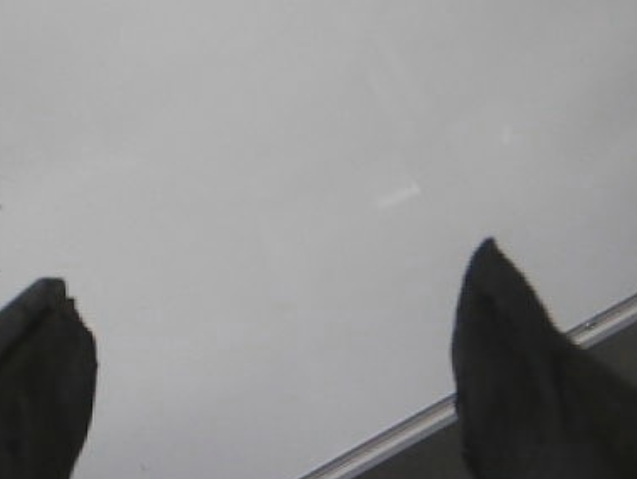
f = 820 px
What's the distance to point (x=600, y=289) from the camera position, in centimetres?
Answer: 47.4 cm
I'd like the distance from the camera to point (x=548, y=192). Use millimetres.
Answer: 428 mm
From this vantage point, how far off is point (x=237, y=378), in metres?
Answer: 0.418 m
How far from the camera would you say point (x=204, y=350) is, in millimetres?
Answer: 403 mm
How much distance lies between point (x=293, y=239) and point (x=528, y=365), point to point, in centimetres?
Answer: 29.6 cm
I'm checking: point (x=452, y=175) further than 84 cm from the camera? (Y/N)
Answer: N
